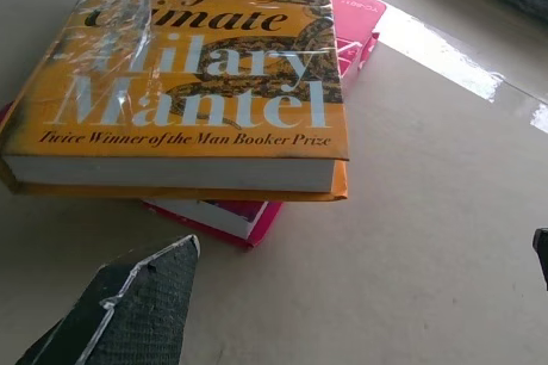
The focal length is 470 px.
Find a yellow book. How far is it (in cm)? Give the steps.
Location: (187, 81)
Endpoints: (40, 63), (337, 68)
Apparent size = √((337 - 40)² + (68 - 63)²) = 297 px
Real size ≈ 13.7 cm
Depth = focal length · real size / apparent size = 470 · 13.7 / 297 = 21.7 cm
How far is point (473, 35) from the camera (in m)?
0.358
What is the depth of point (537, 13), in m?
0.379
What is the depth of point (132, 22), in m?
0.237
